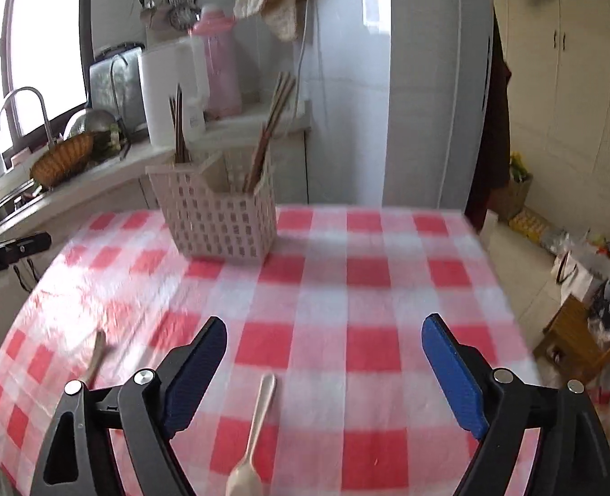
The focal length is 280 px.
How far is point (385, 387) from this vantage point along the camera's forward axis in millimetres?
228

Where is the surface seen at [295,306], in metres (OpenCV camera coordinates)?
(-0.011, 0.067, 0.314)

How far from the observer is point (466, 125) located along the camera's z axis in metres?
0.479

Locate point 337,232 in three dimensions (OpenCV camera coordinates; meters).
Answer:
(0.049, -0.024, 0.419)

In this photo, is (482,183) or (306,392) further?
(482,183)

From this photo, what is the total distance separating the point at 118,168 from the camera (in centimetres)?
50.9

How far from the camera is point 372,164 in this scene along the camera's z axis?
519mm

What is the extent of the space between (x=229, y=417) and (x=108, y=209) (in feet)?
1.931

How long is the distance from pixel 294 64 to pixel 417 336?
27.61 inches

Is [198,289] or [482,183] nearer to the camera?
[198,289]

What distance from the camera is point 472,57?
1.262ft

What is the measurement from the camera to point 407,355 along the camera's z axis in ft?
0.825

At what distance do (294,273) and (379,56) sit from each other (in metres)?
0.383

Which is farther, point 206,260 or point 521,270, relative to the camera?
point 521,270

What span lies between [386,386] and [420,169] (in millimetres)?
455

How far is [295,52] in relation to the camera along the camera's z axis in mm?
601

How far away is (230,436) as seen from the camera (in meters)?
0.199

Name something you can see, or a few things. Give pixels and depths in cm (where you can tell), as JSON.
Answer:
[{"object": "pink flask", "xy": [218, 67], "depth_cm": 62.5}, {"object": "woven basket", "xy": [62, 161]}, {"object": "pale slotted utensil holder", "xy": [220, 220], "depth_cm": 33.3}, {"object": "beige spoon", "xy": [252, 455], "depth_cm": 18.3}, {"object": "red-and-white checked tablecloth", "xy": [369, 265], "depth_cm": 35.8}, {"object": "sink tap", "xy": [44, 113]}]
